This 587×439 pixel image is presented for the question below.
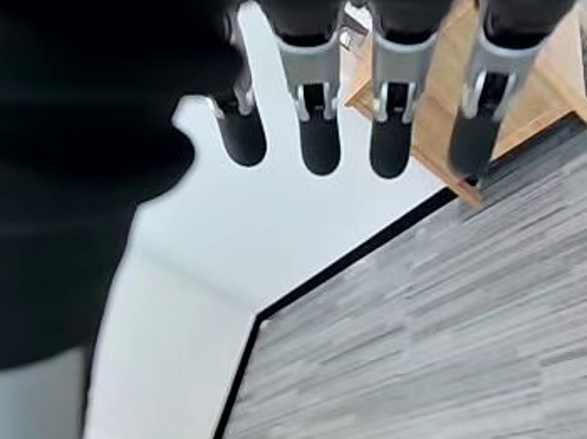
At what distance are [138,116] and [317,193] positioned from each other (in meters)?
1.386

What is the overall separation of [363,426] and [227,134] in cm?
105.5

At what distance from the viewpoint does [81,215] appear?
0.226 ft

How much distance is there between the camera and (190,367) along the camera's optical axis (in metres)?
1.821

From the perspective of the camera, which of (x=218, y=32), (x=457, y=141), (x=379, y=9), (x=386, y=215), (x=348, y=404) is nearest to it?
(x=218, y=32)

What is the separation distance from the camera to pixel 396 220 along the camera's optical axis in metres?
1.444

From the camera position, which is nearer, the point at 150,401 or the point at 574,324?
the point at 574,324

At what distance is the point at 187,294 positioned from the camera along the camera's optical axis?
1943 mm

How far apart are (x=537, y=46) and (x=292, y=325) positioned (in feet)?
5.498

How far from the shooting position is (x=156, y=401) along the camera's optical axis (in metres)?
1.718

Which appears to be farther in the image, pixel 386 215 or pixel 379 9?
pixel 386 215

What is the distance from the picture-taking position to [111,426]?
1.618m

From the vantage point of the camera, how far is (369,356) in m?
1.233

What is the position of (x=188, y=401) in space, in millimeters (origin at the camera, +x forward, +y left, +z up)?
(1771, 350, -613)

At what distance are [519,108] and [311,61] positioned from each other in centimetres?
89.2

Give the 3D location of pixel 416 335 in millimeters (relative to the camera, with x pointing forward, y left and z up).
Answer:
(1110, -266, -252)

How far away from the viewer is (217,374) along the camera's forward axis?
1860mm

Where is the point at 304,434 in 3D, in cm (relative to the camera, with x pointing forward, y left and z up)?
(131.1, -2.8, -54.7)

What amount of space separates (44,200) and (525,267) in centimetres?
97.5

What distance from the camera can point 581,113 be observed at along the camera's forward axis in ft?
3.004

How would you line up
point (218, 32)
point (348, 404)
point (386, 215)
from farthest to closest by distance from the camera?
point (386, 215)
point (348, 404)
point (218, 32)

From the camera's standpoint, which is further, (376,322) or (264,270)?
(264,270)

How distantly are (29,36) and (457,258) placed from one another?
113.4 cm
